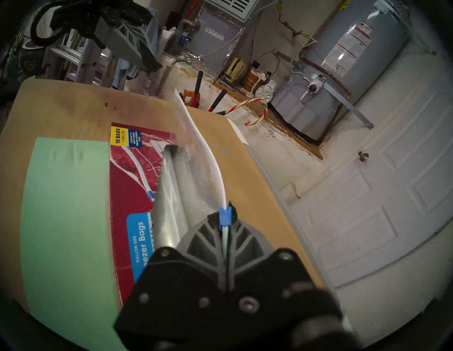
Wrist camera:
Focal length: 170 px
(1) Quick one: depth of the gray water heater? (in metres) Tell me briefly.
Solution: It's about 1.025m away.
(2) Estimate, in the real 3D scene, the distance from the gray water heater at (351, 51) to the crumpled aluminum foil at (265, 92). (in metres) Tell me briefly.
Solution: approx 0.747m
